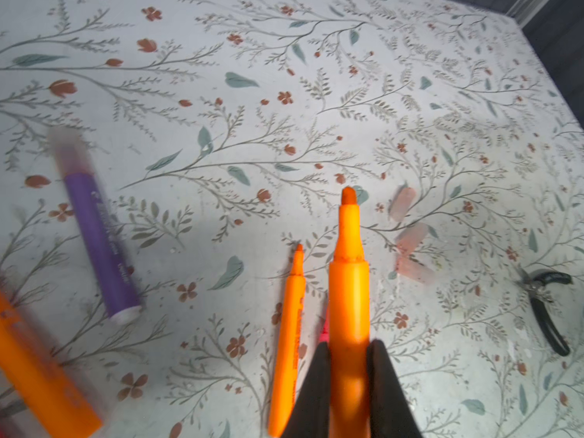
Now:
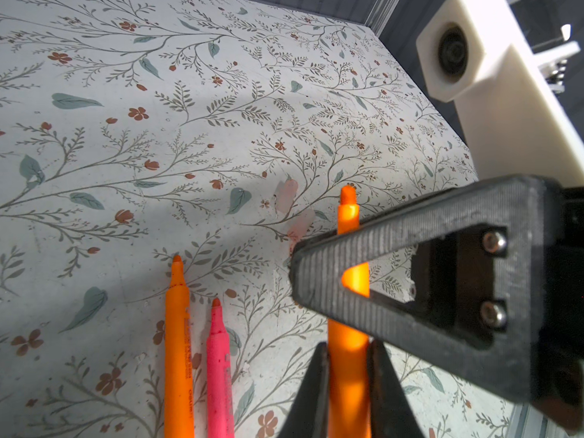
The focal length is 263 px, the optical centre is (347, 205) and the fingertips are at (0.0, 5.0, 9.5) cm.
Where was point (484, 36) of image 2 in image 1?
out of view
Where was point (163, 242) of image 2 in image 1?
[290, 227]
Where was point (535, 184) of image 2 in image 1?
out of view
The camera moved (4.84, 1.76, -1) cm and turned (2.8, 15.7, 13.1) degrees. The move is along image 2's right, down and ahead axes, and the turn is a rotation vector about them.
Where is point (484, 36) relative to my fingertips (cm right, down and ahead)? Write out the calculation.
Same point in image 1: out of view, so can't triangulate
Estimated depth ≈ 9.5 cm
Right of the camera ≈ 5.0 cm
Down from the camera ≈ -5.8 cm
From the fingertips = (right, down, depth) − fingertips = (5.0, -5.8, 9.5) − (0.0, 5.0, 9.5) = (5.0, -10.8, 0.0) cm
Between the fingers? no
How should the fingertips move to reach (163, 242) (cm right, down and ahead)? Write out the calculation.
Same point in image 1: (290, 227)
Lens distortion: small
Corrected for the turn = (290, 227) rotated by (-2.8, -15.7, -13.1) degrees = (217, 265)
Shift in x = 217 − 163 = 54 px
Pixels from centre = 217 − 347 = -130 px
Depth = (focal length × move right − pixels from centre × move ahead) ÷ shift = (263 × 4.84 − (-130) × (-1)) ÷ 54 = (1272.92 − 130) ÷ 54 = 1142.92 ÷ 54 = 21.2 cm
Right of the camera ≈ -15.0 cm
Down from the camera ≈ 2.8 cm
From the fingertips = (right, down, depth) − fingertips = (-15.0, 2.8, 21.2) − (0.0, 5.0, 9.5) = (-15.0, -2.2, 11.7) cm
Between the fingers? no
